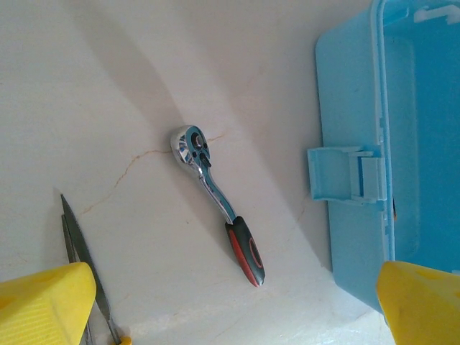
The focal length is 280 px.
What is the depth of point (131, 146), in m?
0.202
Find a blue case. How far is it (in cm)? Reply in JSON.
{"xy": [369, 93], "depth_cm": 20.0}
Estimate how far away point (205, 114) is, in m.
0.221
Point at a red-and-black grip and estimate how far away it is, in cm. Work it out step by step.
Location: (243, 244)
Edges: (236, 256), (256, 247)
Size in pixels = sqrt((256 - 236)^2 + (256 - 247)^2) = 22 px
Actual size: about 1.8 cm
Depth = focal length * actual size / size in pixels = 280 * 1.8 / 22 = 22.9 cm
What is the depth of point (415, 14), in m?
0.223
